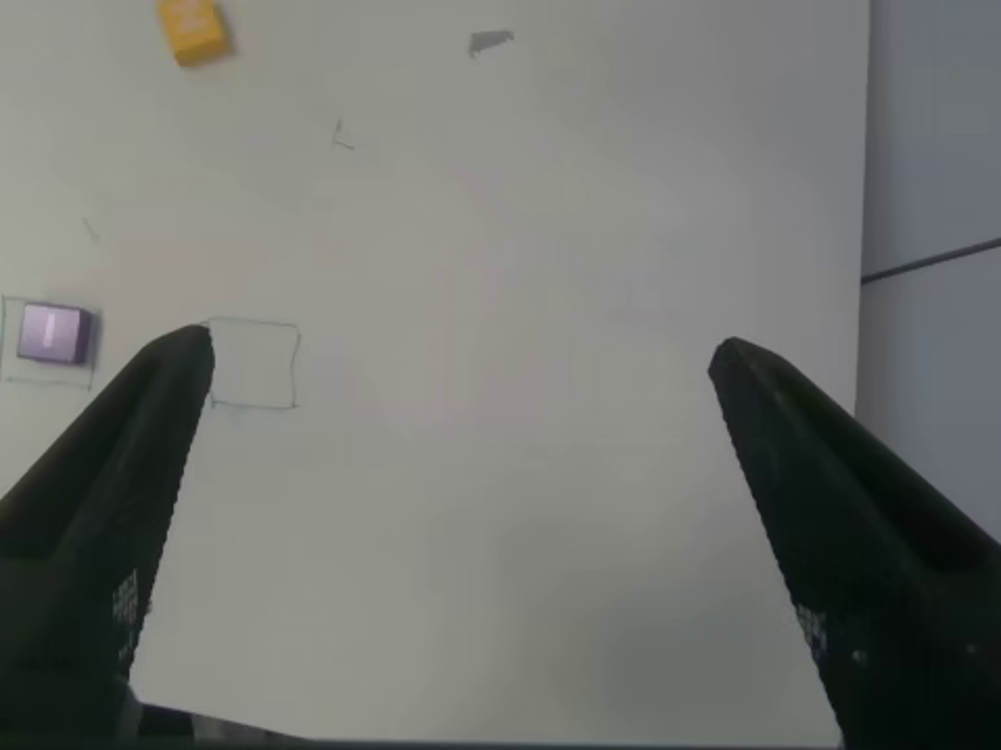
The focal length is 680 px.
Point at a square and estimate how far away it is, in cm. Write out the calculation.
Location: (53, 331)
Edges: (22, 329), (88, 338)
Apparent size = √((88 − 22)² + (338 − 329)²) = 67 px
Actual size ≈ 3.4 cm
Distance from the camera = focal length × actual size ÷ apparent size = 680 × 3.4 ÷ 67 = 34.5 cm
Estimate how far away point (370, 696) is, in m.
0.374
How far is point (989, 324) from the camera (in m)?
0.350
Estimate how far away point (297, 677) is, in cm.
37.1
